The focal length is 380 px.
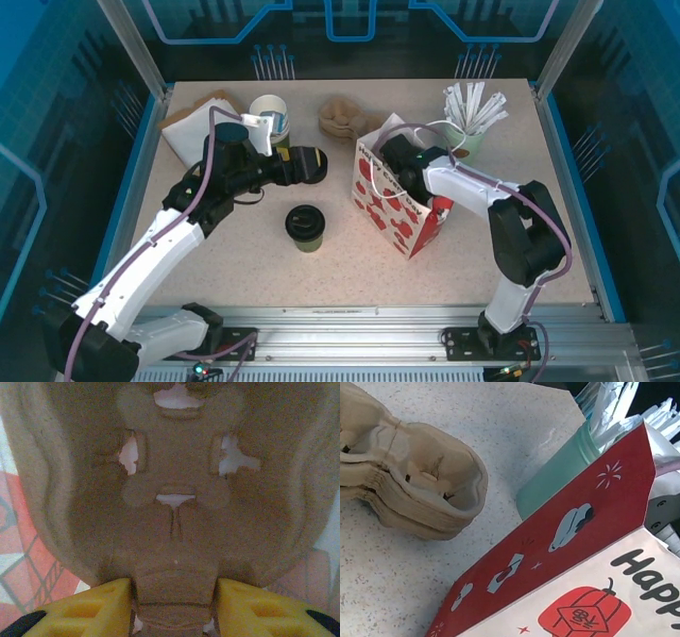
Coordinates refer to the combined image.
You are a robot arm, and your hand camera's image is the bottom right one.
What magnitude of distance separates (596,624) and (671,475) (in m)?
0.118

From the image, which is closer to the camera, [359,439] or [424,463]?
[359,439]

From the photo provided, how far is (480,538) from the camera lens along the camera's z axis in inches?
19.01

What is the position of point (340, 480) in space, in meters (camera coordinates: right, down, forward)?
(-0.148, -0.025, 0.332)

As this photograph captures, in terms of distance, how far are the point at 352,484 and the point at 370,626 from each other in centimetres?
13.3

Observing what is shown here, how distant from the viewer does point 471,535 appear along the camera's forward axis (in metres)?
0.477

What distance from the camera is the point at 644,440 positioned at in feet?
0.682

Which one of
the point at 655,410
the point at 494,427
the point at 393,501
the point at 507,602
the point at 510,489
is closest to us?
the point at 507,602

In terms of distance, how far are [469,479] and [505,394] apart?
34.0cm

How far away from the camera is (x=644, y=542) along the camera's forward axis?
0.544 feet

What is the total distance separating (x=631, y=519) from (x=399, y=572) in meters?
0.288

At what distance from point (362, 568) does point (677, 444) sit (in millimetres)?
393

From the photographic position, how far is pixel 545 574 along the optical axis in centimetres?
21.4

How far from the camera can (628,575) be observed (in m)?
0.180

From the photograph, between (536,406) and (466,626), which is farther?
(536,406)

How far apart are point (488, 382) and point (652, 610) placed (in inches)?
23.15

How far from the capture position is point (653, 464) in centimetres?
18.5

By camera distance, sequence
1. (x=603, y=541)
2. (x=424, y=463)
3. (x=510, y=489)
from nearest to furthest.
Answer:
(x=603, y=541) < (x=424, y=463) < (x=510, y=489)

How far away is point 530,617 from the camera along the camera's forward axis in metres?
0.226

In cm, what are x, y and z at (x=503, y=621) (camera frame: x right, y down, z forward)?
(-0.4, 7.2, 23.9)

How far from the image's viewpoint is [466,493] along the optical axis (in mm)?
398

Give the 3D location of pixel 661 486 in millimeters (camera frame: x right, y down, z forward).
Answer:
(105, -16, 261)

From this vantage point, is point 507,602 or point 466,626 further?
point 466,626
